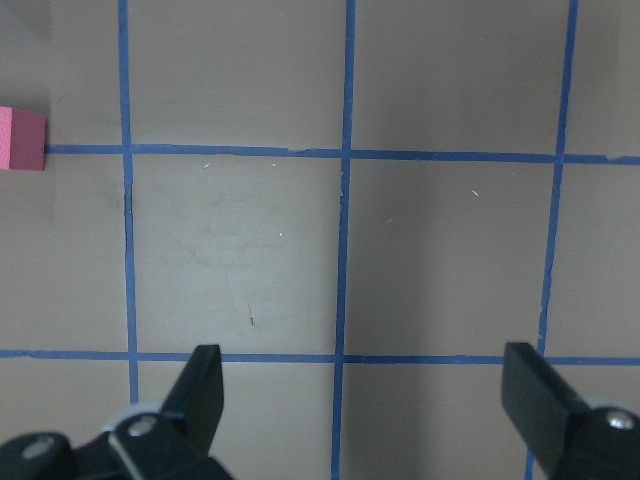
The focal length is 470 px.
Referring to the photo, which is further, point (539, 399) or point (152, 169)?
point (152, 169)

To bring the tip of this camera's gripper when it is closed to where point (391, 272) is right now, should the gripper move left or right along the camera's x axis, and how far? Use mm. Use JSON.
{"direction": "right", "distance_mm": 61}

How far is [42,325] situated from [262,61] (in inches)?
15.30

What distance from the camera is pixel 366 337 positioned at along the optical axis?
1.795 ft

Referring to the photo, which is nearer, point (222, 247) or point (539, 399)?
point (539, 399)

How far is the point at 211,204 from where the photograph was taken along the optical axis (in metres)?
0.52

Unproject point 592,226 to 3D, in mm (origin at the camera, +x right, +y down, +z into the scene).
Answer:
(303, -14, 536)

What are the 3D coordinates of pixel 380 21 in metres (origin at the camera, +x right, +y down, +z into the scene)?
(0.056, -0.232, 0.499)

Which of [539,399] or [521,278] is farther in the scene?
[521,278]

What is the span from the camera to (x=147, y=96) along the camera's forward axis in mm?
502

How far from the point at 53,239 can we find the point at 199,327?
189mm

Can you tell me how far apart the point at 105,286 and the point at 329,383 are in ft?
0.92

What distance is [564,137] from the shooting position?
1.709 ft

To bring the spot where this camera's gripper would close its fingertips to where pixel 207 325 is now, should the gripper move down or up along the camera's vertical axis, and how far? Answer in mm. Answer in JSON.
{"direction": "down", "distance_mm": 62}

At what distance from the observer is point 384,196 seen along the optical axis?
20.66 inches

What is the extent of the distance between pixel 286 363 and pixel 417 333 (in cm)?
15.7

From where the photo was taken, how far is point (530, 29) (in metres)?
0.50

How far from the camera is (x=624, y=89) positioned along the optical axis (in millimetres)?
515

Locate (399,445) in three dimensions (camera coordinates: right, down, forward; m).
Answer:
(0.086, 0.251, 0.567)

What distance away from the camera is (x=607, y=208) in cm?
53.4

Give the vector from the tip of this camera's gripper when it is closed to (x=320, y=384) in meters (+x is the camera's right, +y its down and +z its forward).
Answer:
(-0.021, 0.134, 0.394)

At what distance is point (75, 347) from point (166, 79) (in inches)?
12.67

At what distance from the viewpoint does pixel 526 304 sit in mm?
547

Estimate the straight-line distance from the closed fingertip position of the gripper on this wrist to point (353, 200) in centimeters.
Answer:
37.4

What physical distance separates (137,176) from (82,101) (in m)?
0.10

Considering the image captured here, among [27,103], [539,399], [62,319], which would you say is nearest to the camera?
[539,399]

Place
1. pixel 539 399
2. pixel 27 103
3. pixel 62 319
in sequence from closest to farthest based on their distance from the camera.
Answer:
pixel 539 399
pixel 27 103
pixel 62 319
